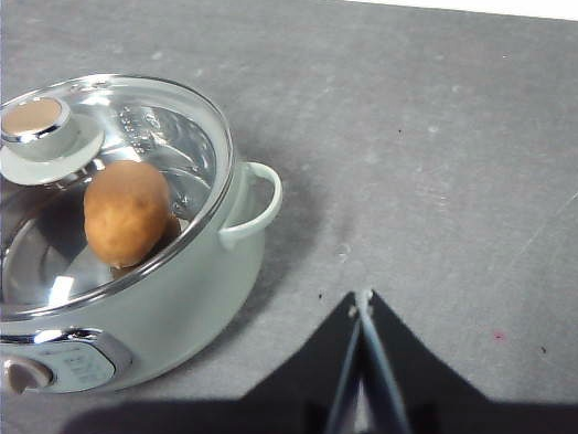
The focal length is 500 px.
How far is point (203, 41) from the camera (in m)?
0.725
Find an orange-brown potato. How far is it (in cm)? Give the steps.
Location: (126, 213)
Opposite edges: (90, 247), (161, 175)
Span in pixels = sqrt((161 - 90)^2 + (247 - 175)^2) = 101 px
Physical span ≈ 8.0 cm
Distance = focal length * physical span / span in pixels = 500 * 8.0 / 101 = 39.6 cm
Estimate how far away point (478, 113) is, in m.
0.604
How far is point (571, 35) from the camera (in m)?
0.704
